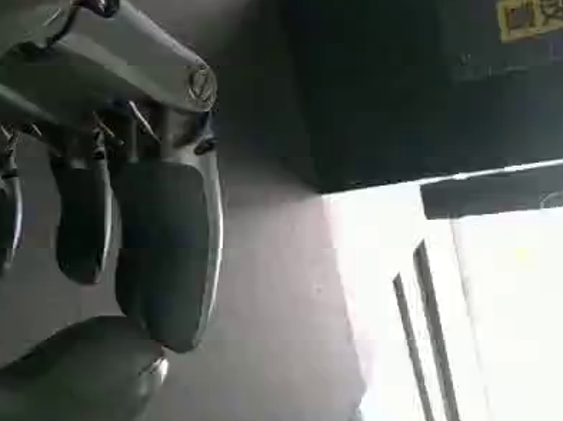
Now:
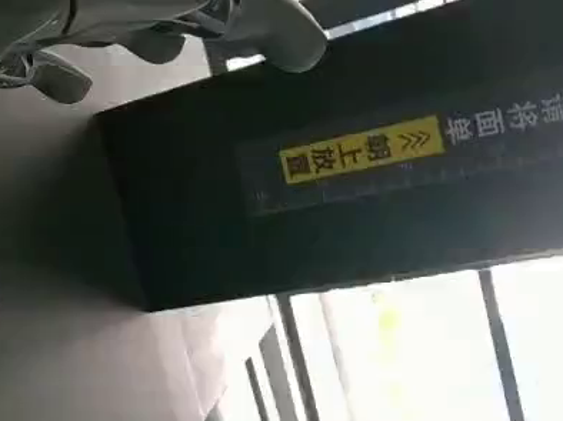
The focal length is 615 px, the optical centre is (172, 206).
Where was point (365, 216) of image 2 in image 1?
out of view
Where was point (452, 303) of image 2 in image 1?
out of view
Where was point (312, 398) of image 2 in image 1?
[439, 329]
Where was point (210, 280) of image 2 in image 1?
[397, 159]
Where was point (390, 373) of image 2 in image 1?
[530, 307]
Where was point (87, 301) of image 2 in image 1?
[263, 175]
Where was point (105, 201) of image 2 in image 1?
[278, 71]
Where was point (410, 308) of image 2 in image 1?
[559, 240]
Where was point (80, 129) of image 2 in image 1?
out of view
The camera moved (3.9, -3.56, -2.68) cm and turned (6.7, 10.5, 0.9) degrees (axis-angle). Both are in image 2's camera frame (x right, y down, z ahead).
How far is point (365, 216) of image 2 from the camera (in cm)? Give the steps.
Same point in image 1: out of view, so can't triangulate
Depth by eye ≈ 36.1 cm
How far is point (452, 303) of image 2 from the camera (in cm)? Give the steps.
Same point in image 1: out of view, so can't triangulate
Depth by eye ≈ 231.9 cm
